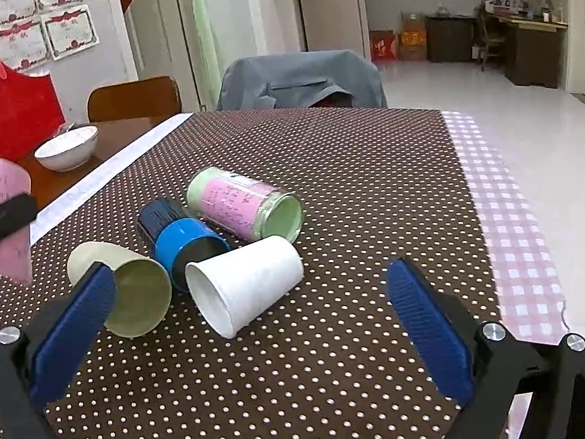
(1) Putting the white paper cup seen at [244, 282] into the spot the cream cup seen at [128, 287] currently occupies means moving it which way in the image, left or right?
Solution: left
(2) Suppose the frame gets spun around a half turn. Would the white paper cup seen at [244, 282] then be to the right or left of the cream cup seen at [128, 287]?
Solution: left
